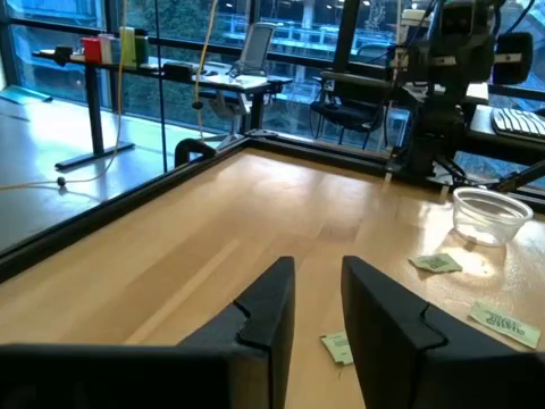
(1) closest to cam between pixel x=284, y=315 and pixel x=267, y=145? Tell me briefly.
Solution: Pixel x=284, y=315, by the look of it.
(2) How far is pixel x=292, y=227 away from pixel x=17, y=48? Tell me briefly.
Solution: Roughly 432.0 centimetres in a straight line.
(3) From where the camera stands, is pixel x=292, y=227 or pixel x=194, y=257 closer? Answer in a sentence.
Solution: It's pixel x=194, y=257.
(4) Tell me how far it is between pixel x=284, y=315 and pixel x=273, y=23. Tell me briefly.
Solution: Close to 297.5 centimetres.
(5) Between pixel x=194, y=257 and pixel x=93, y=230, how far is it? Answer in a sentence.
Solution: I get 13.0 centimetres.
(6) Find the distance between pixel x=93, y=230 and the camera. Tell me briefly.
Solution: Roughly 43.1 centimetres from the viewpoint.
(7) What distance separates pixel x=17, y=48 from the camera? Tell me briefly.
Solution: Depth: 361.5 centimetres.
(8) Distance of pixel x=273, y=23 from the lens? Tell me briefly.
Solution: Around 271.9 centimetres.
